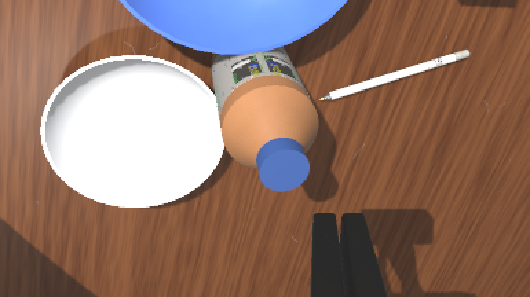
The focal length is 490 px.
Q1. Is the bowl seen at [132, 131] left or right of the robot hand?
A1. left

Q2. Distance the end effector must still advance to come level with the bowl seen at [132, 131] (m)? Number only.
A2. 0.283

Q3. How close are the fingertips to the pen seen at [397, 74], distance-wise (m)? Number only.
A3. 0.367

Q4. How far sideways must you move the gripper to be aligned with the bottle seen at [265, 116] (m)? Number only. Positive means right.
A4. -0.021

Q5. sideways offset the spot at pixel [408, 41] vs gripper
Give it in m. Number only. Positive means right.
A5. 0.101

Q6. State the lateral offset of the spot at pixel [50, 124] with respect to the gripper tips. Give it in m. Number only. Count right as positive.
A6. -0.193

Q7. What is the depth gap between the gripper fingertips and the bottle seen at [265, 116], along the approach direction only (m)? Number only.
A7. 0.188

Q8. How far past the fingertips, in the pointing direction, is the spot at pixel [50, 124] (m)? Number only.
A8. 0.253

